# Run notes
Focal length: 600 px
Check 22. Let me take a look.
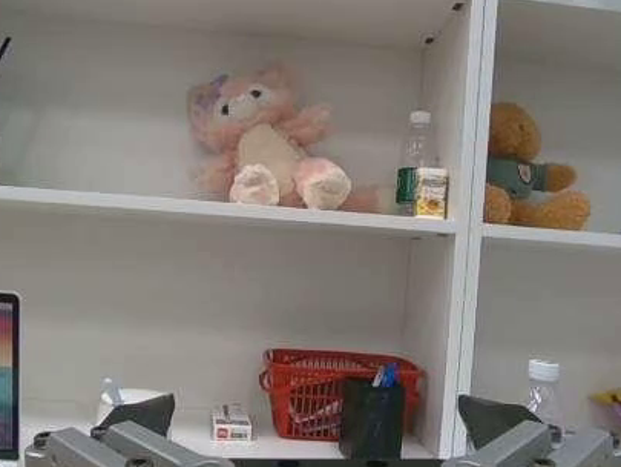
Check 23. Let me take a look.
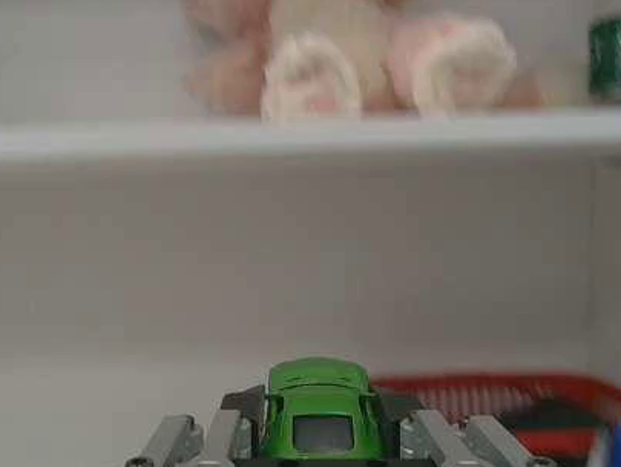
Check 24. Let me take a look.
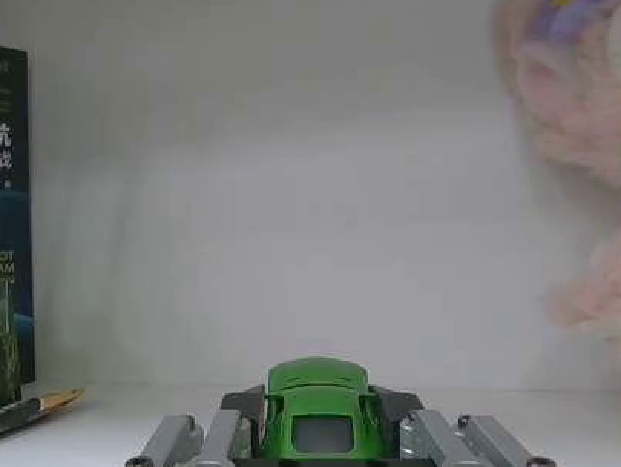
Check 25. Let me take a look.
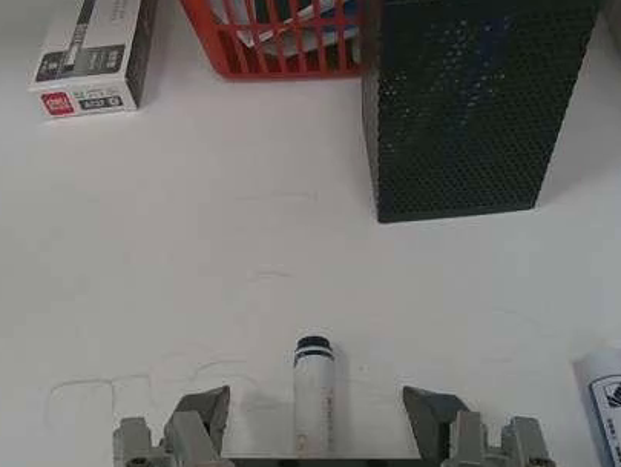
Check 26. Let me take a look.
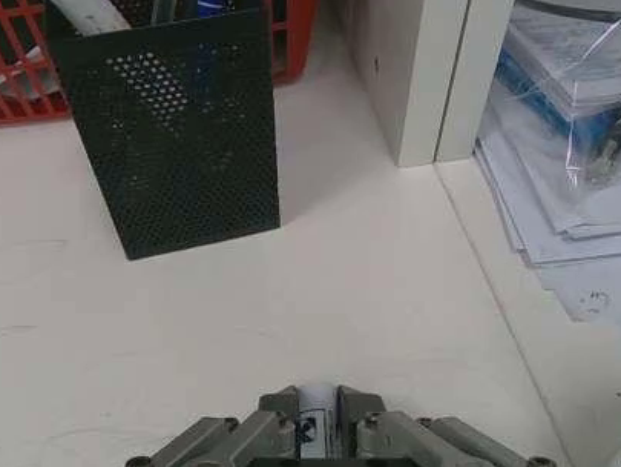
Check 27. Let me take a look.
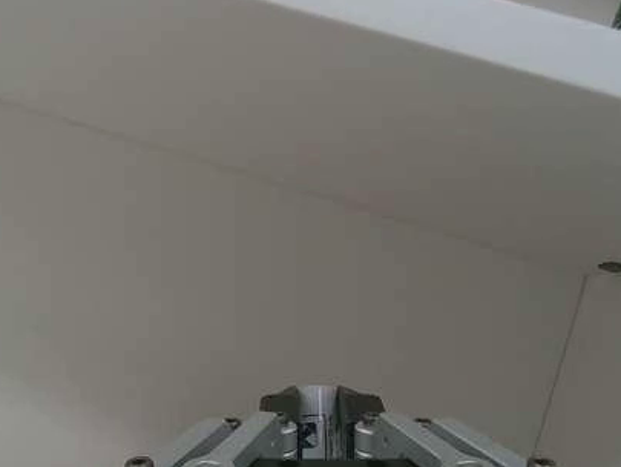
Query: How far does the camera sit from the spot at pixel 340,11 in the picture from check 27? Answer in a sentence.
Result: The spot at pixel 340,11 in the picture from check 27 appears at a camera distance of 15.9cm.
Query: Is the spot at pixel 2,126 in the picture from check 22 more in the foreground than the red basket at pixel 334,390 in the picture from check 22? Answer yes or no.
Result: No.
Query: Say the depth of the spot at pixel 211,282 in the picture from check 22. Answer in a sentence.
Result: Measured from the camera, the spot at pixel 211,282 in the picture from check 22 is 105.1cm away.
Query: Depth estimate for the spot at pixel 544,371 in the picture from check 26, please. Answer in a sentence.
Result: The spot at pixel 544,371 in the picture from check 26 is at a depth of 23.3cm.
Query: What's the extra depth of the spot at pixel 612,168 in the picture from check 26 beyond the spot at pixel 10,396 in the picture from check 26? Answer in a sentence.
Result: Along the optical axis, the spot at pixel 612,168 in the picture from check 26 is offset behind the spot at pixel 10,396 in the picture from check 26 by 5.5cm.
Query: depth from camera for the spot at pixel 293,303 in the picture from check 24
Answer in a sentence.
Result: From the lens, the spot at pixel 293,303 in the picture from check 24 is about 41.1cm away.
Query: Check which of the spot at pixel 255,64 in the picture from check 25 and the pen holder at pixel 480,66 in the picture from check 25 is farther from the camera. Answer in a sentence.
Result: Of the spot at pixel 255,64 in the picture from check 25 and the pen holder at pixel 480,66 in the picture from check 25, the one farther from the camera is the spot at pixel 255,64 in the picture from check 25.
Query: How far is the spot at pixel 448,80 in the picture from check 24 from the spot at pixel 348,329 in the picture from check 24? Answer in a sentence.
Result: The straight-line distance between the spot at pixel 448,80 in the picture from check 24 and the spot at pixel 348,329 in the picture from check 24 is 16.9cm.
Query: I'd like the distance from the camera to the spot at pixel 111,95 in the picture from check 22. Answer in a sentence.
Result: From the look of it, the spot at pixel 111,95 in the picture from check 22 is 104.7cm from the camera.
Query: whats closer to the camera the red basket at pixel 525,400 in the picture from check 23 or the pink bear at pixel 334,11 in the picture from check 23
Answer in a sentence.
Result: Measured from the camera, the closer of the red basket at pixel 525,400 in the picture from check 23 and the pink bear at pixel 334,11 in the picture from check 23 is the pink bear.
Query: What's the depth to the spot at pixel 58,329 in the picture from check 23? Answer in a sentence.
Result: Seen from the camera, the spot at pixel 58,329 in the picture from check 23 lies at a depth of 61.2cm.
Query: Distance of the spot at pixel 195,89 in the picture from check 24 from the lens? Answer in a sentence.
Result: The distance between the camera and the spot at pixel 195,89 in the picture from check 24 comes out to 43.6cm.
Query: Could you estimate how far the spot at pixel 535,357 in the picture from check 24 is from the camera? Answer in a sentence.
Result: The spot at pixel 535,357 in the picture from check 24 sits 36.2cm from the camera.
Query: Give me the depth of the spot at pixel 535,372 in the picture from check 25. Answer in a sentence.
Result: The camera sees the spot at pixel 535,372 in the picture from check 25 at a depth of 22.7cm.
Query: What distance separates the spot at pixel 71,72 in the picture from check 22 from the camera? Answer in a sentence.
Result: The spot at pixel 71,72 in the picture from check 22 lies at roughly 104.1cm from the camera.
